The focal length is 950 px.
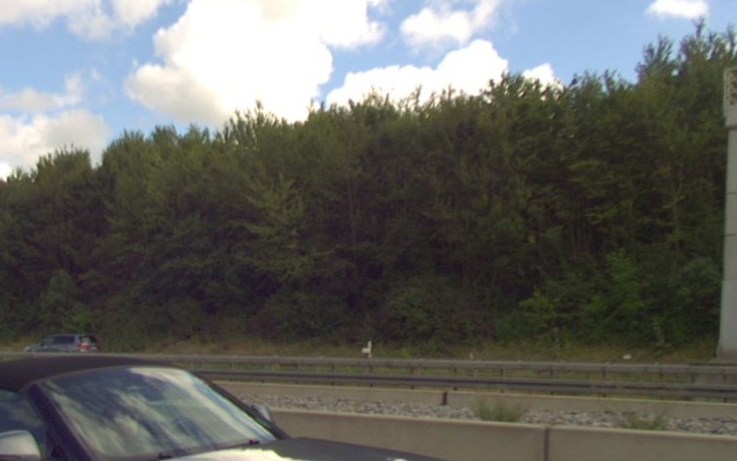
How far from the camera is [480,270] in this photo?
53881 mm

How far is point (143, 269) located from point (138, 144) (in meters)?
18.5

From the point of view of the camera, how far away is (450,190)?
5183 centimetres

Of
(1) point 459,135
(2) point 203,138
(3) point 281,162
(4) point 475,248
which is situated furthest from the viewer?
(2) point 203,138

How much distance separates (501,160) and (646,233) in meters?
8.36

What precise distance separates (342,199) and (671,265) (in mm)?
20169

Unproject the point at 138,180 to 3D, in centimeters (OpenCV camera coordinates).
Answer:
(-1614, -361, 6593)

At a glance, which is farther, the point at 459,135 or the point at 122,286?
the point at 122,286

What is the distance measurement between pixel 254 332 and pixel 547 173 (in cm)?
1871

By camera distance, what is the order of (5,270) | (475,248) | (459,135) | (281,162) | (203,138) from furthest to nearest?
(5,270)
(203,138)
(281,162)
(459,135)
(475,248)

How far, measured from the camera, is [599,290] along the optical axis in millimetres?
50810

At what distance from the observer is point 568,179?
54.5 metres

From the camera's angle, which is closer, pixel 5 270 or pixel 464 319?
pixel 464 319

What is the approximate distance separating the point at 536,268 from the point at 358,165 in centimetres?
1326

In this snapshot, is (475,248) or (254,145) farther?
(254,145)

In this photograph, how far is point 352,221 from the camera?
6597 cm

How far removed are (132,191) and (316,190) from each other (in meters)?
15.2

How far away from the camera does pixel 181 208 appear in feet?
207

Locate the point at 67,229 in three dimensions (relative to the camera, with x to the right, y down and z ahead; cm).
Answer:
(-2285, -28, 7030)

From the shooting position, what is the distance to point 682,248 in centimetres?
5102

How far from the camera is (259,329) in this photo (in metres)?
57.7

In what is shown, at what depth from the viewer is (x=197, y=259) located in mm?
59574

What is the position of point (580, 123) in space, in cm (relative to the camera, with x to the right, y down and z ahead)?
(1055, -532, 5386)
